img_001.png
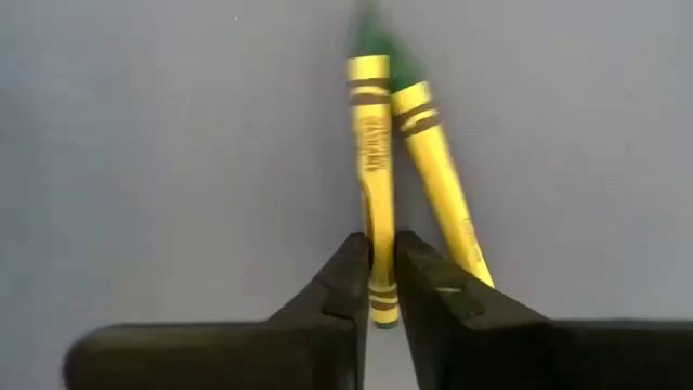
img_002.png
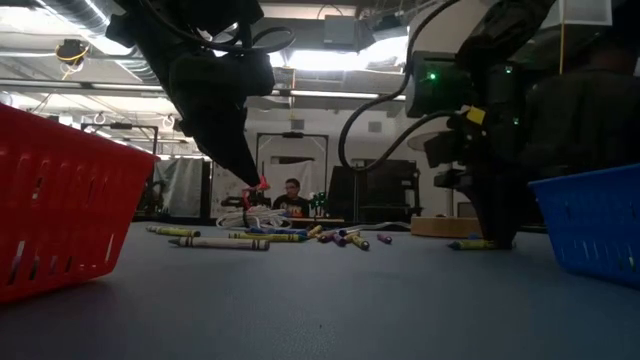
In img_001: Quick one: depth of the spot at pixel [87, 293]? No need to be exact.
115 millimetres.
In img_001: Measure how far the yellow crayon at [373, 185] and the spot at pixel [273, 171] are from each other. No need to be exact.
31 millimetres.
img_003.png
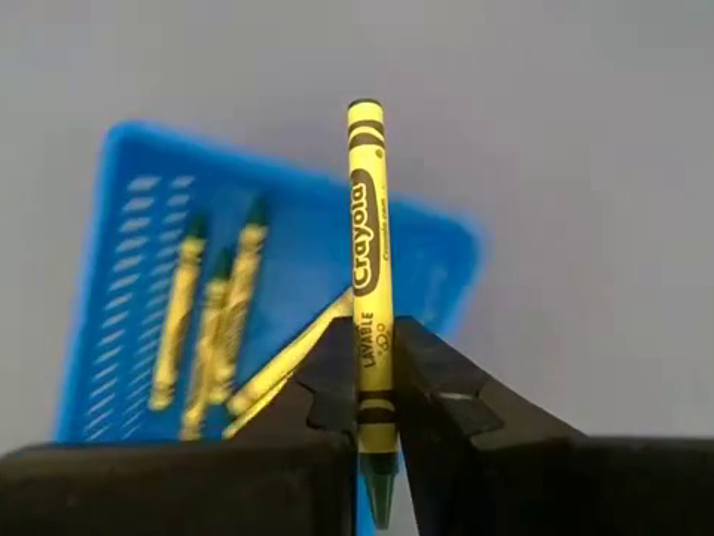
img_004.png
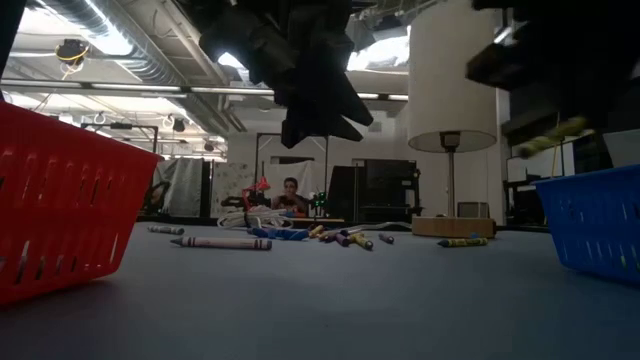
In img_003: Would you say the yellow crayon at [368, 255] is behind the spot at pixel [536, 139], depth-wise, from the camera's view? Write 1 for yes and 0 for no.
0
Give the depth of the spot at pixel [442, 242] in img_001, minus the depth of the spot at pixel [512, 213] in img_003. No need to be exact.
-89 millimetres.
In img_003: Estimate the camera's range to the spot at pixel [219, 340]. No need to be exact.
197 millimetres.
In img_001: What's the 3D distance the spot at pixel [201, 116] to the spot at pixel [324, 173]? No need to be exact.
37 millimetres.
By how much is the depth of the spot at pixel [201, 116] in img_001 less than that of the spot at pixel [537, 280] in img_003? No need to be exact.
99 millimetres.
